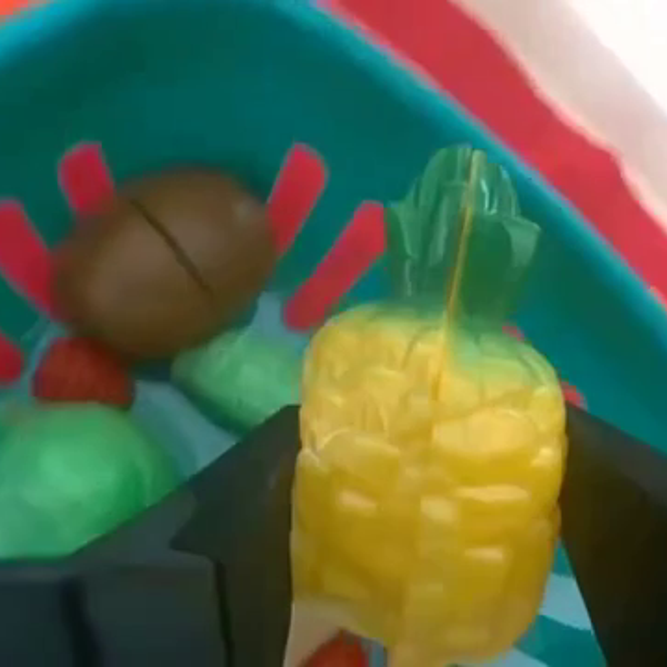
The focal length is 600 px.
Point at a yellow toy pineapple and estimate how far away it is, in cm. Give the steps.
Position in the image: (428, 462)
Opposite edges: (303, 396), (564, 417)
Size in the image = √((564 − 303)² + (417 − 396)²) = 262 px
True size ≈ 3.9 cm
Depth = focal length × true size ÷ size in the image = 600 × 3.9 ÷ 262 = 8.9 cm
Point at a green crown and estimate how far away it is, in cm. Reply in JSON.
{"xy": [462, 221], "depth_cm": 9.2}
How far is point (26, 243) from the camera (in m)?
0.170
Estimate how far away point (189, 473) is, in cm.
19.5
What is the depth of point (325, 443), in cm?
8.5
